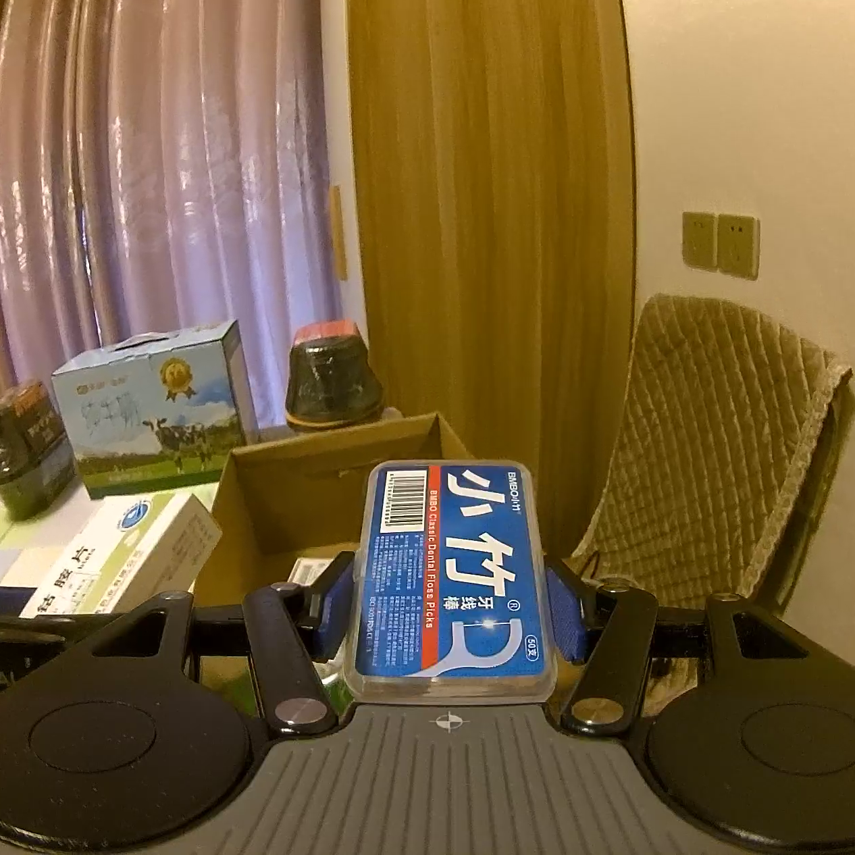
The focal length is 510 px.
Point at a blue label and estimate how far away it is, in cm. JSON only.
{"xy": [451, 603], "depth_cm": 11.5}
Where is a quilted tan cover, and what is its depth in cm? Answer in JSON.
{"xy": [729, 396], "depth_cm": 60.9}
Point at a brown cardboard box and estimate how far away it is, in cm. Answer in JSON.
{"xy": [290, 500], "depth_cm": 48.1}
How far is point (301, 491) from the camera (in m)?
0.481
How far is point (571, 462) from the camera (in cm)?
100.1
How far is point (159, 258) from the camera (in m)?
1.320
